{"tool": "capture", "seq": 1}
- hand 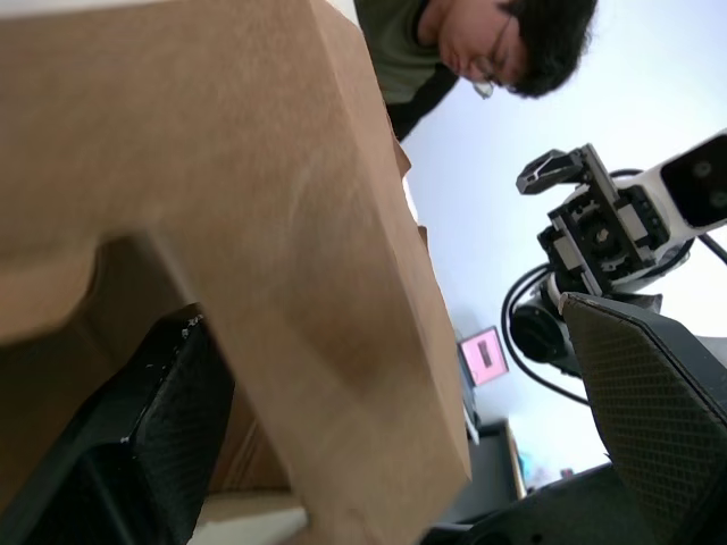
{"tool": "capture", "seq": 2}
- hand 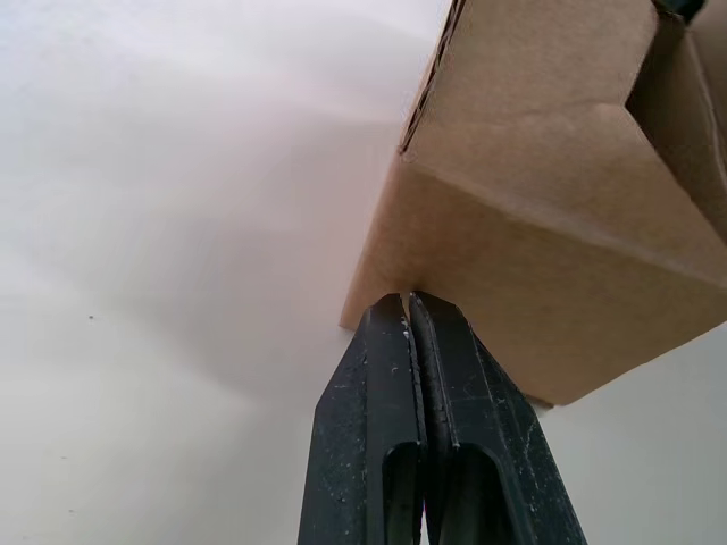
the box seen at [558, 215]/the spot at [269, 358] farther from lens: the spot at [269, 358]
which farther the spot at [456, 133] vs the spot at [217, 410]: the spot at [217, 410]
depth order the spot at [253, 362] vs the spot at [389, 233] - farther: the spot at [253, 362]
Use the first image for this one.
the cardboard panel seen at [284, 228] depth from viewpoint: 3 inches
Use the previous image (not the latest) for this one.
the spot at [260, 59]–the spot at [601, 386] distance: 3 inches
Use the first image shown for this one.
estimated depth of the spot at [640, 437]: 3 inches
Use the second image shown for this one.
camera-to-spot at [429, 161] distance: 3 inches
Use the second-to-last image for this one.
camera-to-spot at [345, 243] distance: 3 inches
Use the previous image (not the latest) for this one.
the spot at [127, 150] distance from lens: 3 inches
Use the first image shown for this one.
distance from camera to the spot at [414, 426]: 4 inches
